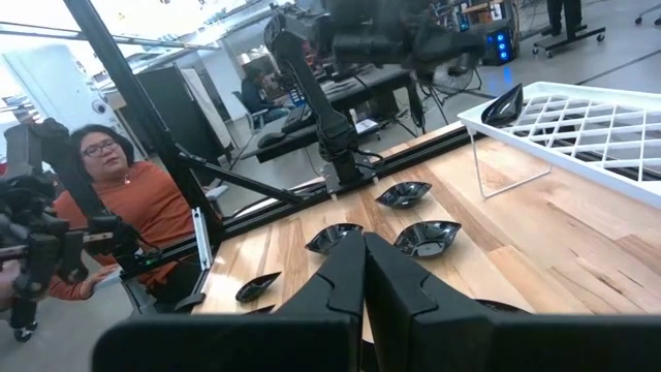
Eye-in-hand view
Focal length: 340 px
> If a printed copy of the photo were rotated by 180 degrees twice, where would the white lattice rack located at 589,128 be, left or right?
right
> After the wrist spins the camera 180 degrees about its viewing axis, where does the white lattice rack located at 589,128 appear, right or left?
left
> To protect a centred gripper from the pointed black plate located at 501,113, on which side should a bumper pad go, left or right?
right
